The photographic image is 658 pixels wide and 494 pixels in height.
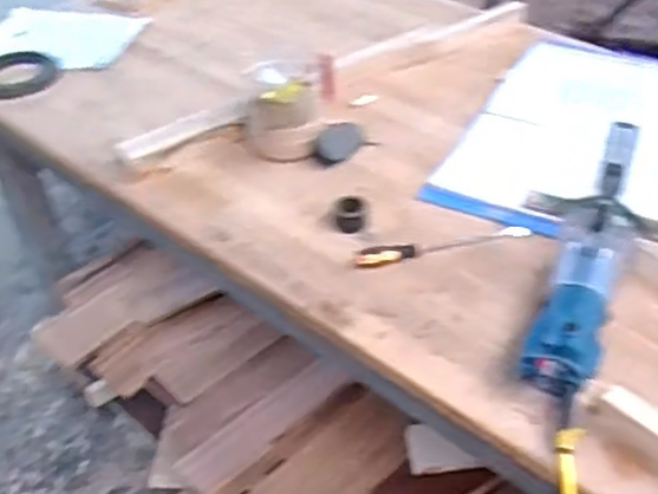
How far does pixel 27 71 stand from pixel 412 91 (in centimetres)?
69.2

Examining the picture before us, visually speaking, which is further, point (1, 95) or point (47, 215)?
point (47, 215)

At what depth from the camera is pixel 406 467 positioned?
1.19 metres

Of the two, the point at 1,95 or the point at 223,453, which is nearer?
the point at 223,453

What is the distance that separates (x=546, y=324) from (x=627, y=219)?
0.559 ft

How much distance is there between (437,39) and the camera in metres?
1.38

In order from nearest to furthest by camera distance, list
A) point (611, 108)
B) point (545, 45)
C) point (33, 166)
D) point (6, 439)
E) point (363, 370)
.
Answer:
point (363, 370), point (611, 108), point (545, 45), point (33, 166), point (6, 439)

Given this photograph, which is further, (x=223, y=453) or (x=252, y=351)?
(x=252, y=351)

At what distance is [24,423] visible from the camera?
1.79 m

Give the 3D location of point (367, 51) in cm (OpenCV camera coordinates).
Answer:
(6.5, -32.7, 135.0)

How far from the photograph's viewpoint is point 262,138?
118.9cm

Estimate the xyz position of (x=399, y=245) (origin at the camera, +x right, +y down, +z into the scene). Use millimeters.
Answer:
(91, -2, 1030)

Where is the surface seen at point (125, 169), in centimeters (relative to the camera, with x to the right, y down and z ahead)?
(-29.2, -11.1, 116.2)

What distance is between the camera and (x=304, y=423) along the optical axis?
127.3cm

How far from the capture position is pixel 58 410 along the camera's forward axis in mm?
1824

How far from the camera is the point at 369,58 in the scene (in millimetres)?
1337

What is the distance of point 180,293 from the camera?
4.818 ft

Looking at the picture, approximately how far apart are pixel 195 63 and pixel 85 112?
220 mm

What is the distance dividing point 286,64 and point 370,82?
0.18 meters

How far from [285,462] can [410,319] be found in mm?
412

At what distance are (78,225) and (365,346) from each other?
1.29 metres

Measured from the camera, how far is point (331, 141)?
1170 mm

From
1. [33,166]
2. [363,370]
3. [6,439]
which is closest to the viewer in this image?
[363,370]
